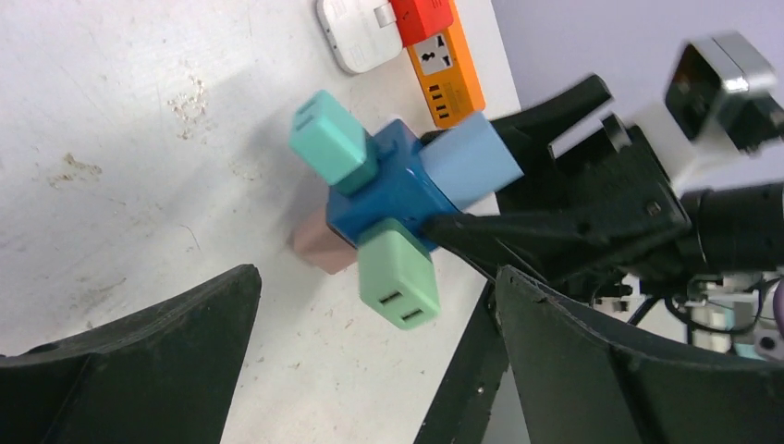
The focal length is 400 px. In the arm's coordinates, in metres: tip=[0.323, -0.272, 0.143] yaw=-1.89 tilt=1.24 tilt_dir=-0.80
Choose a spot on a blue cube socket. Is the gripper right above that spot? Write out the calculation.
Blue cube socket: pixel (469, 164)
Going straight down, the gripper lands at: (198, 270)
Error right in the image ~ 0.076 m
Error up in the image ~ 0.058 m
Image right, in the arm's axes = (cos(yaw), sin(yaw)) = (cos(-1.89), sin(-1.89)) = (-0.314, -0.949)
Image up, in the arm's axes = (-sin(yaw), cos(yaw)) = (0.949, -0.314)
Move = error right * image right + error up * image up = 0.076 * (-0.314, -0.949) + 0.058 * (0.949, -0.314) = (0.031, -0.090) m
New position = tip + move = (0.323, -0.272) + (0.031, -0.090) = (0.354, -0.362) m
Distance to move = sqrt(0.031**2 + (-0.090)**2) = 0.095 m
Lined up (within 0.02 m)? 0.095 >= 0.02, so no
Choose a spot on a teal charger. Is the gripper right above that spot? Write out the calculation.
Teal charger: pixel (330, 141)
Going straight down, the gripper lands at: (198, 270)
Error right in the image ~ 0.020 m
Error up in the image ~ 0.064 m
Image right, in the arm's axes = (cos(yaw), sin(yaw)) = (cos(-1.89), sin(-1.89)) = (-0.314, -0.949)
Image up, in the arm's axes = (-sin(yaw), cos(yaw)) = (0.949, -0.314)
Move = error right * image right + error up * image up = 0.020 * (-0.314, -0.949) + 0.064 * (0.949, -0.314) = (0.054, -0.039) m
New position = tip + move = (0.323, -0.272) + (0.054, -0.039) = (0.377, -0.311) m
Distance to move = sqrt(0.054**2 + (-0.039)**2) = 0.067 m
Lined up (within 0.02 m)? 0.067 >= 0.02, so no
